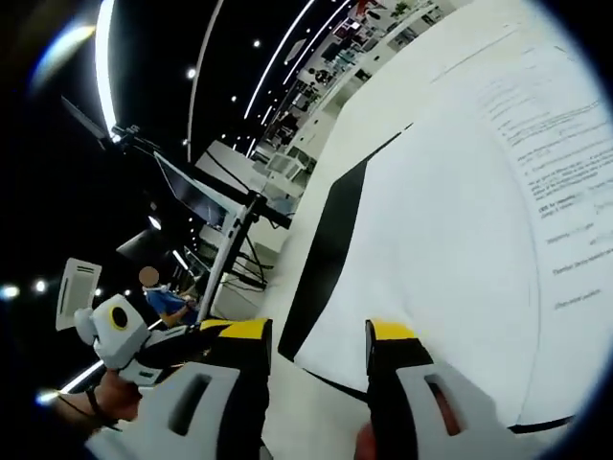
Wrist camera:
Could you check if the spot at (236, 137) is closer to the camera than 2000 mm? No
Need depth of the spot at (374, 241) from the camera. Around 197 mm
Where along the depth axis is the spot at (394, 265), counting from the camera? Around 155 mm
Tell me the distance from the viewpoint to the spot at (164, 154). Around 323 mm
